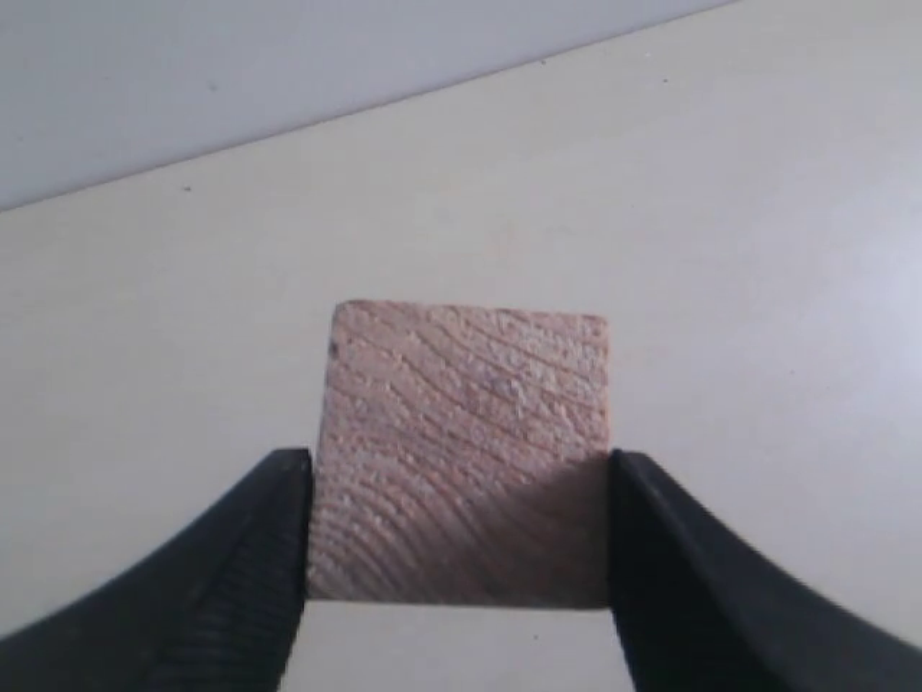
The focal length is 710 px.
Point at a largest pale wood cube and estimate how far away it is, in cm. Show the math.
Position in the image: (463, 450)
Edge pixels: (456, 603), (465, 308)
Apparent size = √((465 - 456)² + (603 - 308)²) = 295 px
Real size ≈ 4.4 cm
Distance from the camera = focal length × real size / apparent size = 710 × 4.4 / 295 = 10.6 cm
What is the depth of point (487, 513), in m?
0.093
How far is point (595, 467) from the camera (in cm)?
11.0
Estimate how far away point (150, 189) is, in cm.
31.0
